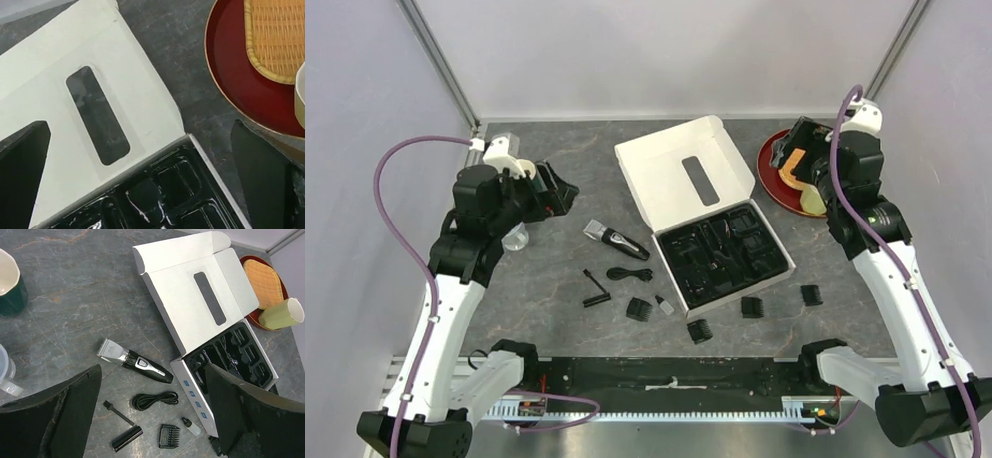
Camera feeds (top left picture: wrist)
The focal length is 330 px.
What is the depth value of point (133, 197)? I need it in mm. 428mm
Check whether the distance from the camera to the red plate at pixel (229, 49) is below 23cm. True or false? false
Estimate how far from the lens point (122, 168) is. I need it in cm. 43cm
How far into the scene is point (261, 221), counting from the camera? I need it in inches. 5in
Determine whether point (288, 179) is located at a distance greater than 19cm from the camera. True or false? false
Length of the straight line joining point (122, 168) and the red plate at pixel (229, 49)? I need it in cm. 23cm
